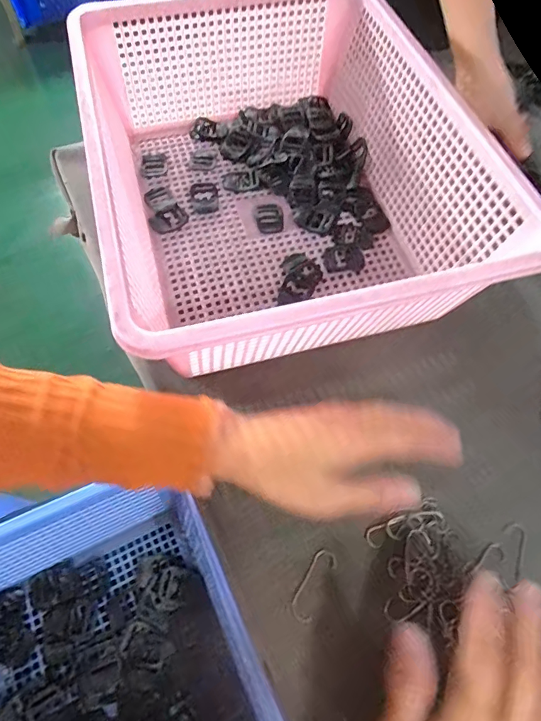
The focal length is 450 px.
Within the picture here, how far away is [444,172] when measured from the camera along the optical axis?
0.395 meters

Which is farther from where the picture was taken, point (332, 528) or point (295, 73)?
point (295, 73)

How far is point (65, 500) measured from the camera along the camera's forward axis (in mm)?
354

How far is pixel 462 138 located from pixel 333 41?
9.56 inches

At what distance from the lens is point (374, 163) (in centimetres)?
48.2

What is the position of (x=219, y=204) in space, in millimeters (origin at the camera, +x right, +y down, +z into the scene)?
(-55, -169, 470)

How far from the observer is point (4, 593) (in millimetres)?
411

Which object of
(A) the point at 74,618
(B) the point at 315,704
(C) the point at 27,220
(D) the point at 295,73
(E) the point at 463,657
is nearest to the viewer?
(E) the point at 463,657

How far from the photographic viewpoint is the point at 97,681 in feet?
1.284

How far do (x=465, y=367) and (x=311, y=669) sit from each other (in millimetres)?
262

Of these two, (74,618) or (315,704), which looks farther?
(74,618)

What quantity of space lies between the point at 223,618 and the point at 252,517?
0.407 feet

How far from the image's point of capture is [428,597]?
0.332 meters

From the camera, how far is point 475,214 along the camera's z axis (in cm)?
37.1

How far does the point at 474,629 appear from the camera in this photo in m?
0.276

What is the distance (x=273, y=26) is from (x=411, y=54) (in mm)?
170

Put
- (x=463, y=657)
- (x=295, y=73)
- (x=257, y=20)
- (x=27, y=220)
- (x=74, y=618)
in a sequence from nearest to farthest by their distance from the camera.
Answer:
(x=463, y=657) → (x=74, y=618) → (x=257, y=20) → (x=295, y=73) → (x=27, y=220)

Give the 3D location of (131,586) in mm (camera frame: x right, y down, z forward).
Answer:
(-127, 202, 421)

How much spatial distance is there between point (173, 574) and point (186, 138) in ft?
1.539

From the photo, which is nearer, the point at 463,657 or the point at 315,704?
the point at 463,657

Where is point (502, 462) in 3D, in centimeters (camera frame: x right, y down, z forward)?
(18.4, 7.9, 38.3)

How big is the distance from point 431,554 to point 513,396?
6.14 inches

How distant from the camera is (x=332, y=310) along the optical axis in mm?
273
